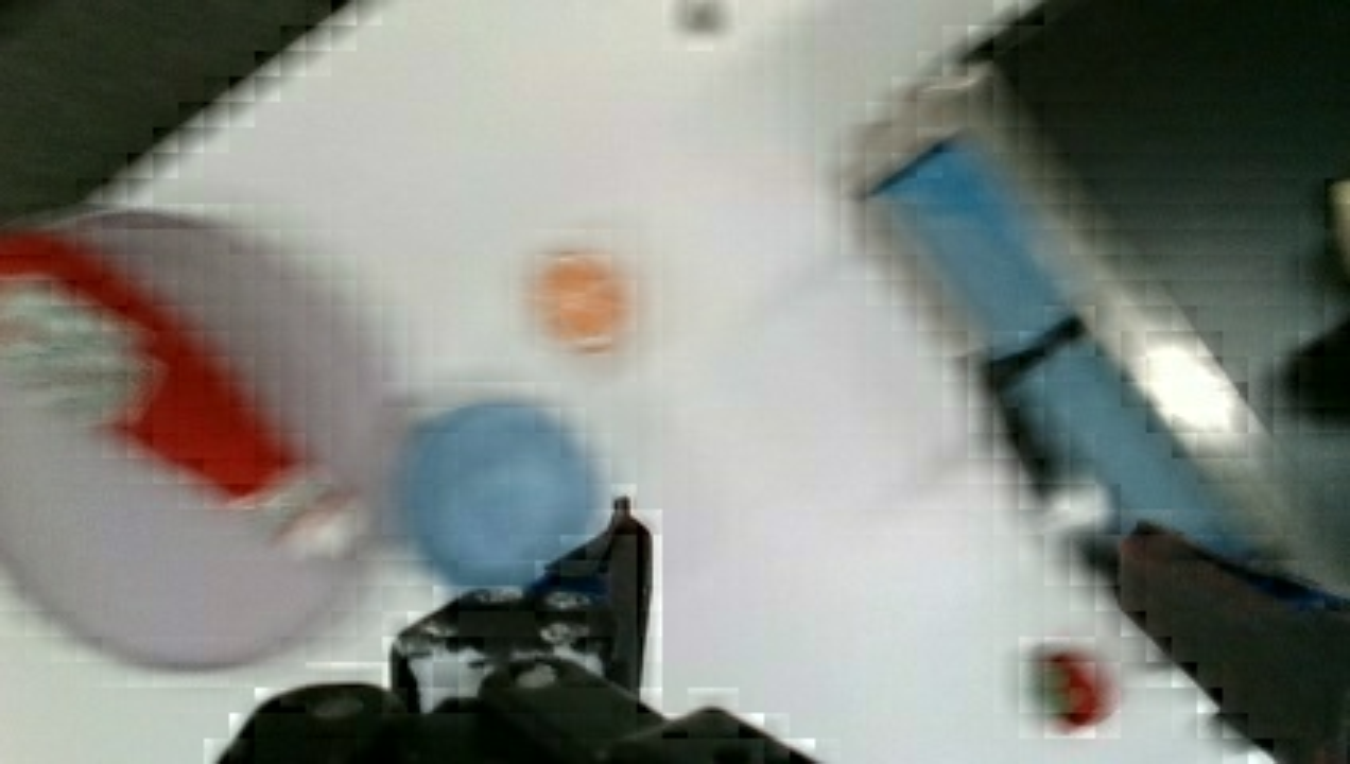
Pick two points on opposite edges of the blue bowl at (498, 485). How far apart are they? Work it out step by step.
Actual size ~ 9.4 cm
Edge pixels: (423, 548), (562, 431)
Size in the image = sqrt((562 - 423)**2 + (548 - 431)**2) = 182 px
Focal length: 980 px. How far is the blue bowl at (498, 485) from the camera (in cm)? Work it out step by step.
Distance = focal length * actual size / size in the image = 980 * 9.4 / 182 = 50.6 cm
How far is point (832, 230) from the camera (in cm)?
51.7
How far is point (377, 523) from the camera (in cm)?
52.1
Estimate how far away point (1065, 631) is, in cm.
51.9
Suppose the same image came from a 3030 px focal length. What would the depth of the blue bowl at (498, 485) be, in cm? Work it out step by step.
Distance = focal length * actual size / size in the image = 3030 * 9.4 / 182 = 156.5 cm
